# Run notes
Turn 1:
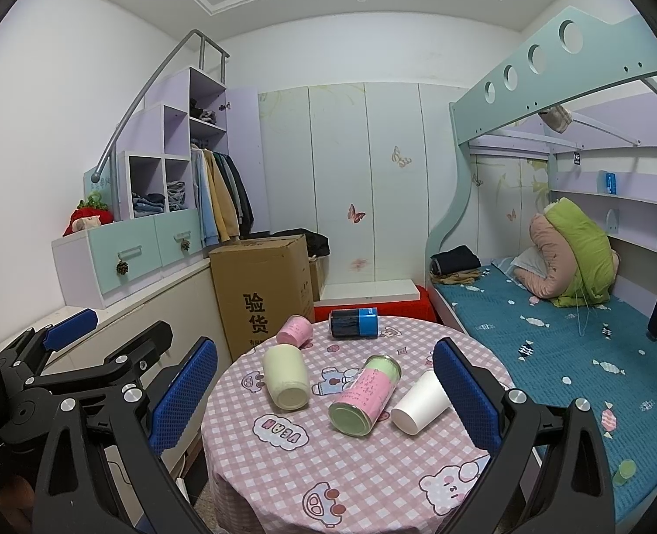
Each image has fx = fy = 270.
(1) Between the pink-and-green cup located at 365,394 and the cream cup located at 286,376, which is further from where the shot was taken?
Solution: cream cup
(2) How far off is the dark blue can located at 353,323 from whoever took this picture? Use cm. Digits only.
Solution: 59.2
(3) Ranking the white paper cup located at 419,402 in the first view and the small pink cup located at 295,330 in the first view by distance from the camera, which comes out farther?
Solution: small pink cup
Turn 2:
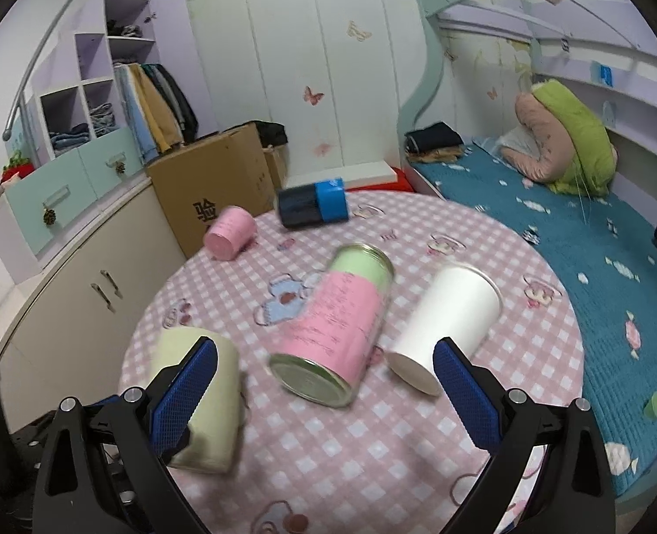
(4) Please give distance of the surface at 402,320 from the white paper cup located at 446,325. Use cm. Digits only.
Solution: 8.3
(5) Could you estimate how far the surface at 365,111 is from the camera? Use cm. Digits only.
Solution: 143.7
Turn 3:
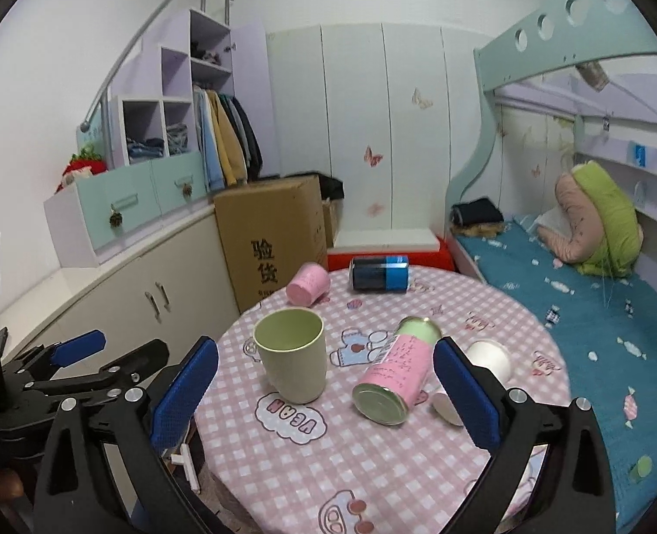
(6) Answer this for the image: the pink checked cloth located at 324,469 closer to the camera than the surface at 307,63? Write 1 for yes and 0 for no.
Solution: 1
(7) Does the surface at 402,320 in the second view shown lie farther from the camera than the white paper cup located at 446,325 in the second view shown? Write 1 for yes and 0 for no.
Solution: 1
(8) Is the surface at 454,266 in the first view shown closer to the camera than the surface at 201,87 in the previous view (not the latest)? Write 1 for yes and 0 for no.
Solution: 0
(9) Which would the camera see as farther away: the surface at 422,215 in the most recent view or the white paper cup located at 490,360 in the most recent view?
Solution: surface at 422,215 in the most recent view
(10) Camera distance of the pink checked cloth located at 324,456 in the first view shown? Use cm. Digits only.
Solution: 30.1
